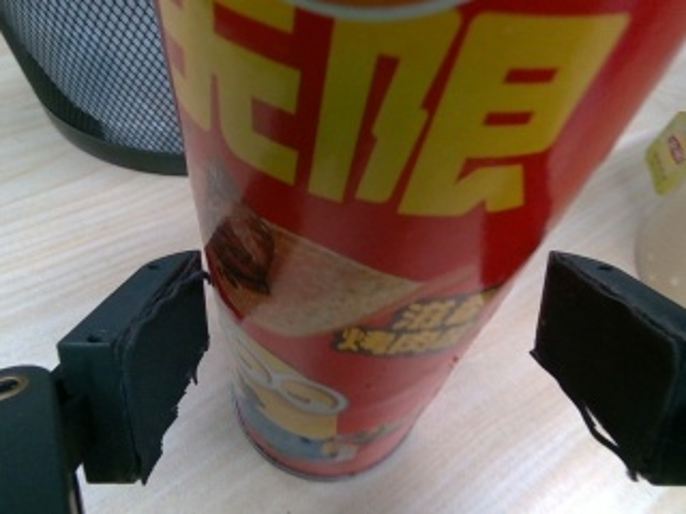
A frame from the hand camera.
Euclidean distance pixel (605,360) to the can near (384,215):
0.05 meters
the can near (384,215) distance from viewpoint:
0.06 meters
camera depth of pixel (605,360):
0.08 meters
